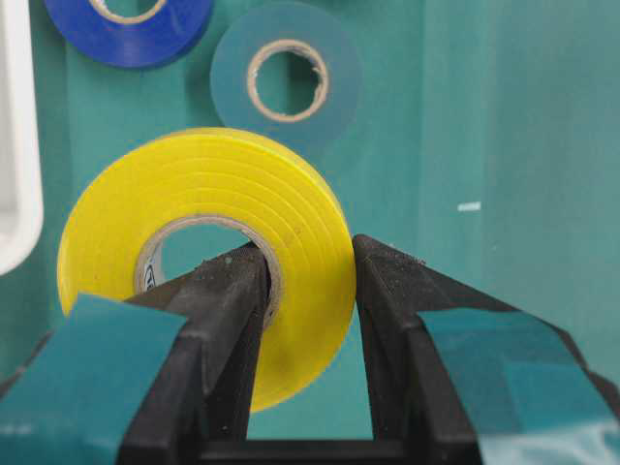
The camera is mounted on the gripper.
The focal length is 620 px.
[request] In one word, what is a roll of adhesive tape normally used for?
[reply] Sticking
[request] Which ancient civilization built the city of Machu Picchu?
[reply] The Inca
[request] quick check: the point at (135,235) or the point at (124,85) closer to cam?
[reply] the point at (135,235)
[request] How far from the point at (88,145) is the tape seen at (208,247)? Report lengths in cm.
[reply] 7.6cm
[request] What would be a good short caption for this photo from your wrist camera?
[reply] A robot gripper holds a large yellow roll of tape above a teal surface with blue rolls nearby.
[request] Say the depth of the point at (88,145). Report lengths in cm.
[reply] 29.7cm
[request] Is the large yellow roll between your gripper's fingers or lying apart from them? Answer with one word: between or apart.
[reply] Between
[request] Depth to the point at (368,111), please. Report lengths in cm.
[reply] 30.3cm
